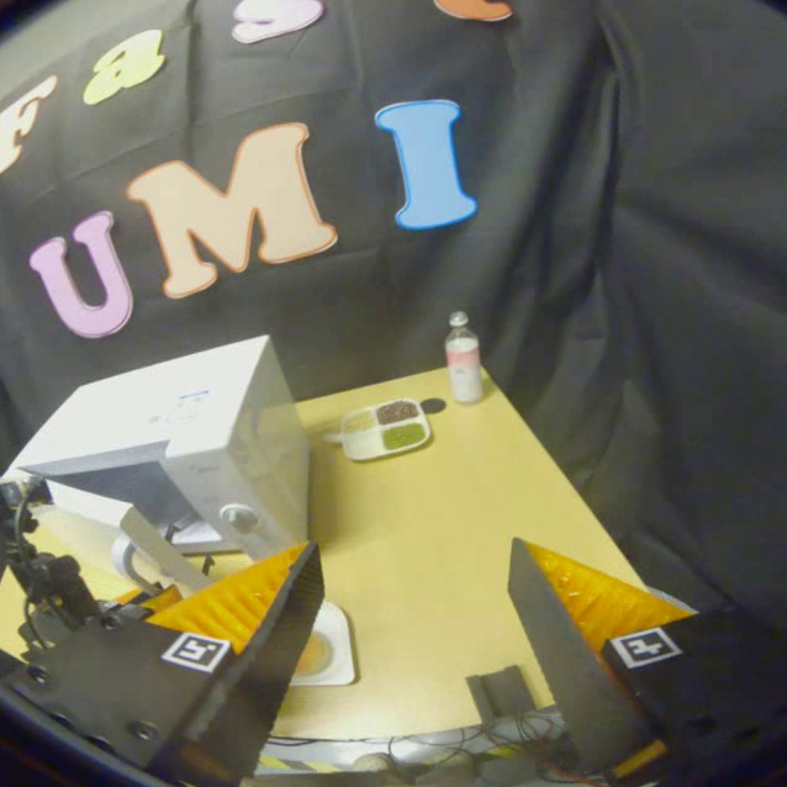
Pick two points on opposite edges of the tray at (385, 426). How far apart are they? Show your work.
True span: about 17.0 cm
Edges: (338, 442), (427, 419)
Apparent span = sqrt((427 - 338)^2 + (442 - 419)^2) = 92 px
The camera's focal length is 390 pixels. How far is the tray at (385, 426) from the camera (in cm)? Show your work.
Distance from the camera = focal length * true span / apparent span = 390 * 17.0 / 92 = 72.1 cm
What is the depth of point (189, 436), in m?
0.374
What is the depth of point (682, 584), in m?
0.769
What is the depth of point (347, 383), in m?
0.849
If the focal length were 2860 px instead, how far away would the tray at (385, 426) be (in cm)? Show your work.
Distance from the camera = focal length * true span / apparent span = 2860 * 17.0 / 92 = 528.5 cm
